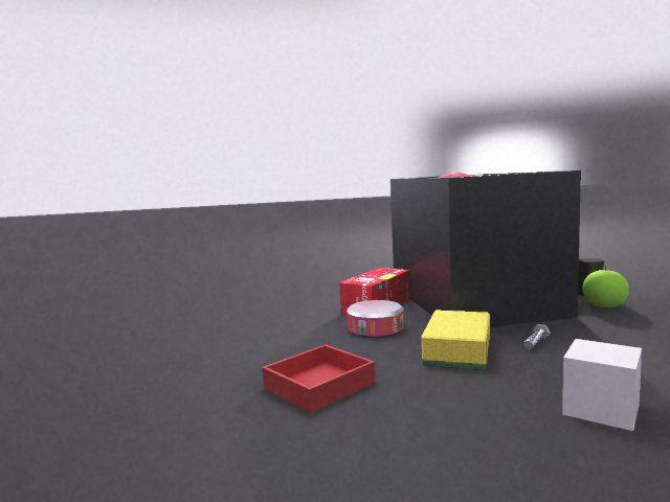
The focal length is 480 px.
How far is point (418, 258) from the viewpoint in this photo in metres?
0.812

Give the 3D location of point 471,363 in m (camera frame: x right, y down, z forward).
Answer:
(0.158, 0.130, 0.551)

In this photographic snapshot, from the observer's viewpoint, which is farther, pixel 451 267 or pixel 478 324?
pixel 451 267

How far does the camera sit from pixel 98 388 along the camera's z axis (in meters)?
0.558

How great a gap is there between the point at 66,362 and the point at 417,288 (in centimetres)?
54.9

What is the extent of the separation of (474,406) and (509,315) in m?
0.268

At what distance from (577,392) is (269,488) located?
283 millimetres

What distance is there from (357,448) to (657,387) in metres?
0.320

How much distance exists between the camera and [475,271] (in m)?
0.680

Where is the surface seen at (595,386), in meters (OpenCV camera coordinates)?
(0.230, 0.120, 0.420)

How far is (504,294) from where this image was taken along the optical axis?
0.693 metres

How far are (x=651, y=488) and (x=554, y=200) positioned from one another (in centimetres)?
43.4

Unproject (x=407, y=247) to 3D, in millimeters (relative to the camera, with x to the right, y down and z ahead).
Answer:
(133, -7, 866)

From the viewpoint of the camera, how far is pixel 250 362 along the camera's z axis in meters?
0.612

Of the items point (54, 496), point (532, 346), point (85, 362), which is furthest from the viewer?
point (85, 362)

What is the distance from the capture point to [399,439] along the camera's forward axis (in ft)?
1.360

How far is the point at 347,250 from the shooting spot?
1499 millimetres

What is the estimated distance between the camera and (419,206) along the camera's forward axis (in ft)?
2.577

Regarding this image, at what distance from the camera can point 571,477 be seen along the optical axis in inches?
13.86

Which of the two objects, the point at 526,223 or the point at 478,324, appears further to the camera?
the point at 526,223

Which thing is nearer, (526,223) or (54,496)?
(54,496)

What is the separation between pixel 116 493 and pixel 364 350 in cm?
34.1

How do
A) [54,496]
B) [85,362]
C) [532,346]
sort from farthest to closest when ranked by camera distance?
[85,362]
[532,346]
[54,496]
